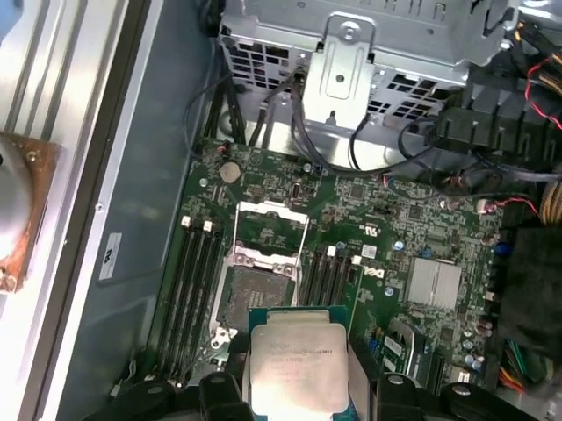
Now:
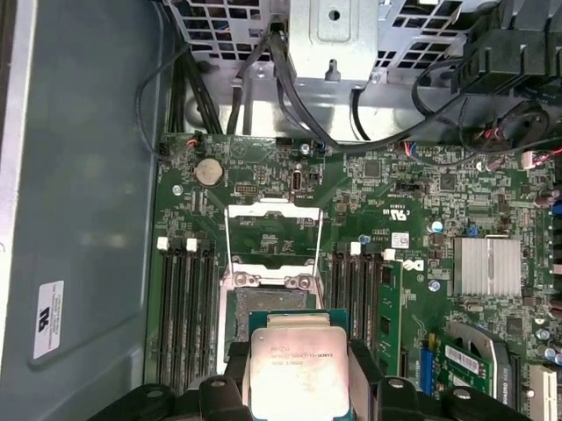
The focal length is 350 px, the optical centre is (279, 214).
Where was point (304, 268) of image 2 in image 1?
[289, 259]
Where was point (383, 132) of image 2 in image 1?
[372, 164]
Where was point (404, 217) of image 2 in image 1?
[375, 234]
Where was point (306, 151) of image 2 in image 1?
[307, 169]
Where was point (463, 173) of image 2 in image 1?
[428, 207]
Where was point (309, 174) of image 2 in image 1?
[306, 188]
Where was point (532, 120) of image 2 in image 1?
[490, 175]
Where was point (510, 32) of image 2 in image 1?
[467, 111]
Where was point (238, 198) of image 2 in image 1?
[248, 197]
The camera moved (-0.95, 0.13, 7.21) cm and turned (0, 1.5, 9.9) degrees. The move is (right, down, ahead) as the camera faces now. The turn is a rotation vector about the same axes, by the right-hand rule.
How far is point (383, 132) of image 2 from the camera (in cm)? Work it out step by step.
Same point in image 1: (372, 164)
Lens distortion: small
With the camera's turn undone = (372, 164) rotated by (0, -1.5, -9.9) degrees = (352, 150)
Shift in x = 352 - 383 = -31 px
Pixels from centre = 352 - 279 = 73 px
Depth = (focal length × move right - pixels from centre × move ahead) / shift = (350 × (-0.95) - 73 × 7.21) / (-31) = (-332.5 - 526.33) / (-31) = -858.83 / (-31) = 27.7 cm
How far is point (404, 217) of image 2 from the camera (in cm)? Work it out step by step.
Same point in image 1: (375, 234)
Lens distortion: small
With the camera's turn undone = (375, 234) rotated by (0, -1.5, -9.9) degrees = (367, 218)
Shift in x = 367 - 404 = -37 px
Pixels from centre = 367 - 279 = 88 px
Depth = (focal length × move right - pixels from centre × move ahead) / shift = (350 × (-0.95) - 88 × 7.21) / (-37) = (-332.5 - 634.48) / (-37) = -966.98 / (-37) = 26.1 cm
